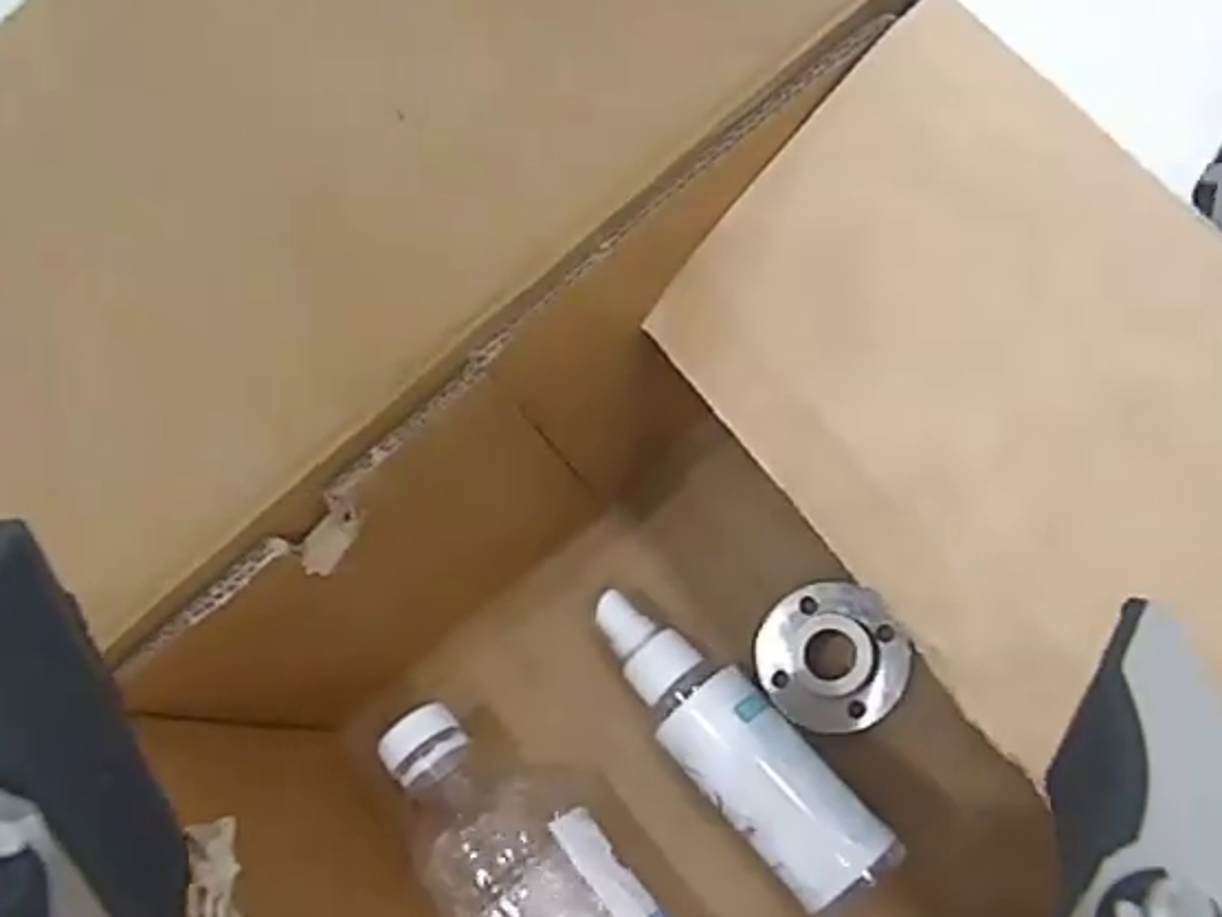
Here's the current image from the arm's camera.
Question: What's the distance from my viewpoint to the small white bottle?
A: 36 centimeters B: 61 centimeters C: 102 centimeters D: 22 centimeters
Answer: A

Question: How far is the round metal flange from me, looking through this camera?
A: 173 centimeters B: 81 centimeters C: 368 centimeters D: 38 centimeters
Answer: D

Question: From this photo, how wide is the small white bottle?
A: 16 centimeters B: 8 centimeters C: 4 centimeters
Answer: C

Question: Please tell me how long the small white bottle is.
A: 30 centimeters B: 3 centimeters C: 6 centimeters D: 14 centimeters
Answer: D

